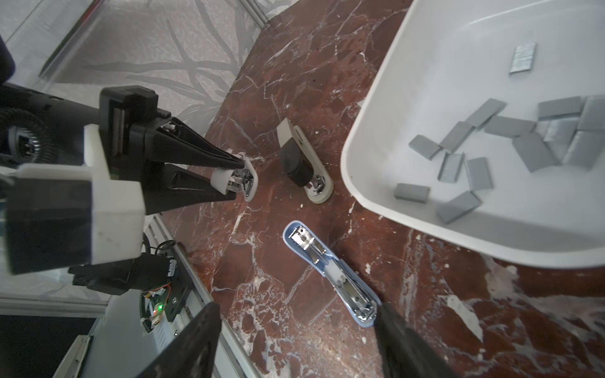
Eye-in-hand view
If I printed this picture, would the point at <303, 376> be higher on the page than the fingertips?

no

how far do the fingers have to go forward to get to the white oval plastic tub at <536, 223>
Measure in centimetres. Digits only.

5.5

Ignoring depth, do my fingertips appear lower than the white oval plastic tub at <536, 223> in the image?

yes

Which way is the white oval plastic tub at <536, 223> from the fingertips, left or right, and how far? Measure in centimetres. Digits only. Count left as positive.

-16.4

